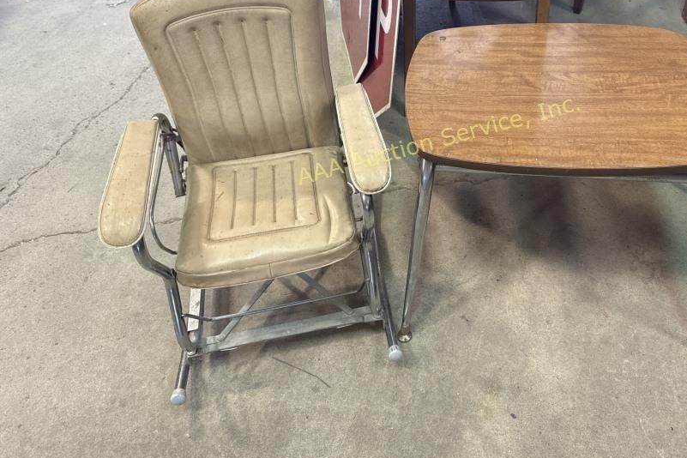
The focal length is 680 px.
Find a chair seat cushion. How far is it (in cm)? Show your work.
Location: (264, 217)
Edges: (180, 244), (349, 192)
Apparent size = sqrt((349 - 180)^2 + (244 - 192)^2) = 177 px
Real size ≈ 32.9 cm
Depth = focal length * real size / apparent size = 680 * 32.9 / 177 = 126.4 cm
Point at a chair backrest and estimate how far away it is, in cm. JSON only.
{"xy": [242, 62], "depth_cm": 128.7}
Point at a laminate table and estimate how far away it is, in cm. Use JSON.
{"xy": [571, 116], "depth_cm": 124.2}
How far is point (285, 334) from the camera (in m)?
1.378
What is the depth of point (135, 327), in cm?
144.4
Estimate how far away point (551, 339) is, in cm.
142.6
